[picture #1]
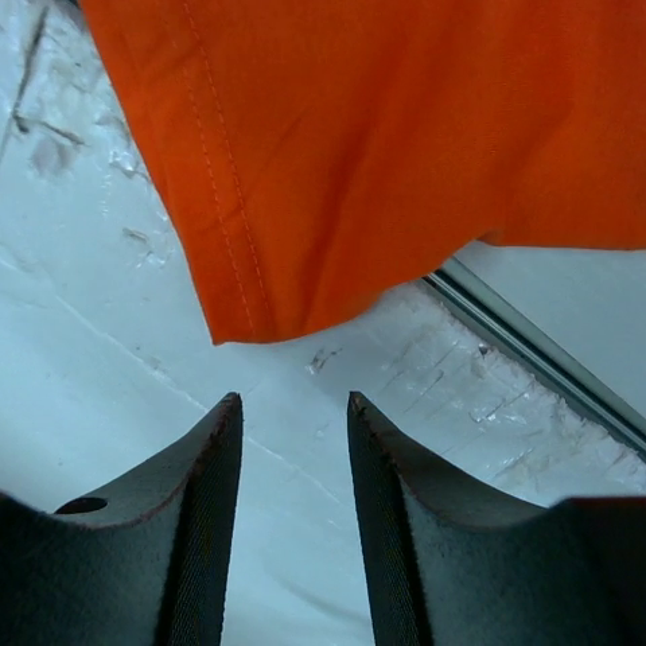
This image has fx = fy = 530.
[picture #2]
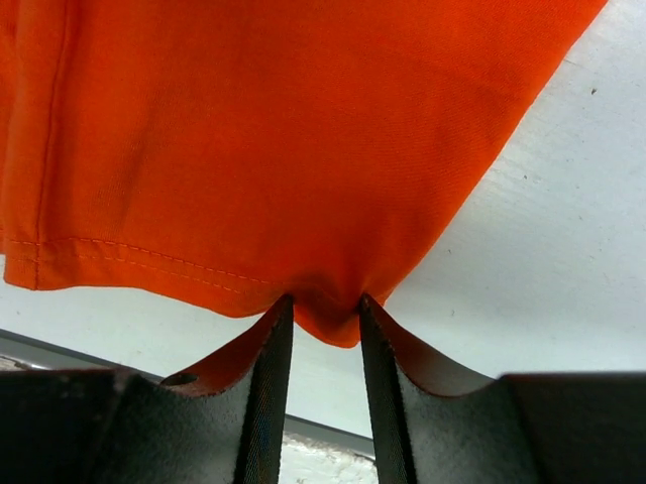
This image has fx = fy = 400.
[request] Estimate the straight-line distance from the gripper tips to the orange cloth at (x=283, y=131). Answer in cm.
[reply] around 6 cm
